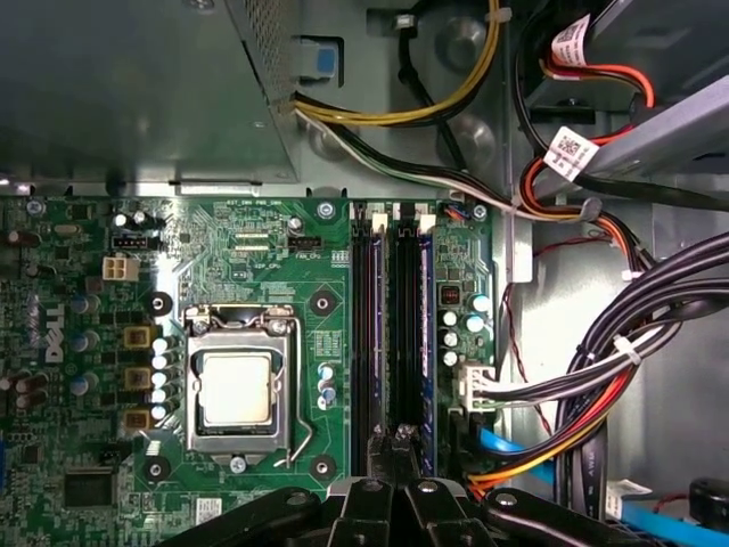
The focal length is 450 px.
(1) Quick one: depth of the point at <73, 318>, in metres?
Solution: It's 0.204 metres away.
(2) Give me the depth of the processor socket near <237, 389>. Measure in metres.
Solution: Maybe 0.201 metres.
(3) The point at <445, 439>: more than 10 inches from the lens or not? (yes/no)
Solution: No.
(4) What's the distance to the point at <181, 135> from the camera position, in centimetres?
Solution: Roughly 15.5 centimetres.
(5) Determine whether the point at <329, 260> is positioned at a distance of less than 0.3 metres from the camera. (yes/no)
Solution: Yes.
